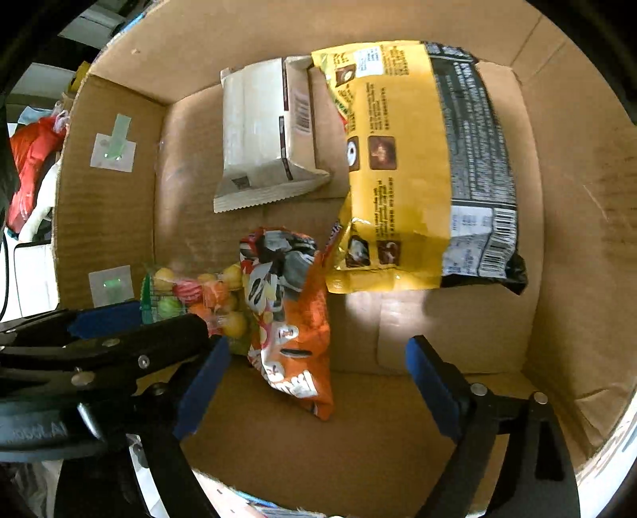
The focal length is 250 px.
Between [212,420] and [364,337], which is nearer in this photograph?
[212,420]

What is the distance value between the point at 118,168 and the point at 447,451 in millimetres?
265

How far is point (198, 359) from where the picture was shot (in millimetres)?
84

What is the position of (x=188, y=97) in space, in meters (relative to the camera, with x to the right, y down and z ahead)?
(-0.104, -0.140, 0.142)

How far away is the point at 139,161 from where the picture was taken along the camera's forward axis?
0.473ft

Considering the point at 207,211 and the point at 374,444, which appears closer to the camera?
the point at 374,444

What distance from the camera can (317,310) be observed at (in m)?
0.119

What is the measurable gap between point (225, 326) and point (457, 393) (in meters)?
0.127

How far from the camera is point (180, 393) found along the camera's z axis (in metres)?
0.064

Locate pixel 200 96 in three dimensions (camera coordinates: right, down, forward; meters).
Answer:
(-0.089, -0.133, 0.138)

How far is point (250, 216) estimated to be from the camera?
5.69 inches

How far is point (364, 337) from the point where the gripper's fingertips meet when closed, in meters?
0.031

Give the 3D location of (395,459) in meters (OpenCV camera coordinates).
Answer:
(0.034, 0.082, 0.079)

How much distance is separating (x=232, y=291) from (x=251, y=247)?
0.110 ft

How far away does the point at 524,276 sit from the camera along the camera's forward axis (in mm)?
92

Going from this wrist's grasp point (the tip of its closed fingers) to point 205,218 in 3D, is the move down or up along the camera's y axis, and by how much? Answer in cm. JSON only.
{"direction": "up", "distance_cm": 7.1}

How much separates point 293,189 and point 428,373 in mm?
108

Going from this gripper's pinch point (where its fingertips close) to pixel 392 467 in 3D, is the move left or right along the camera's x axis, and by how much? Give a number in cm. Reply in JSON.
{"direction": "right", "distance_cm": 3.0}

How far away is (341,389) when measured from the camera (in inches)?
5.29

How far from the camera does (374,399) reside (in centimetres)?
12.3

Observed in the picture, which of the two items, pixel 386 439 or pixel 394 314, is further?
pixel 394 314

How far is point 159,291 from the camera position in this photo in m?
0.140

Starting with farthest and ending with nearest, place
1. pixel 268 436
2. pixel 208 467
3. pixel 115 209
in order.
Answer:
pixel 115 209 → pixel 268 436 → pixel 208 467

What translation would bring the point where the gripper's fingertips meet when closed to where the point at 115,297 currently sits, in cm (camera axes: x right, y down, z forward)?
(-15.0, -1.6, 0.6)

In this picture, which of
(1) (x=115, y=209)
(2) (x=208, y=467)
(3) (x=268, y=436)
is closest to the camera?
(2) (x=208, y=467)

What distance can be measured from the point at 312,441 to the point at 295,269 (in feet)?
0.276

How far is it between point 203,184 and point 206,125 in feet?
0.148
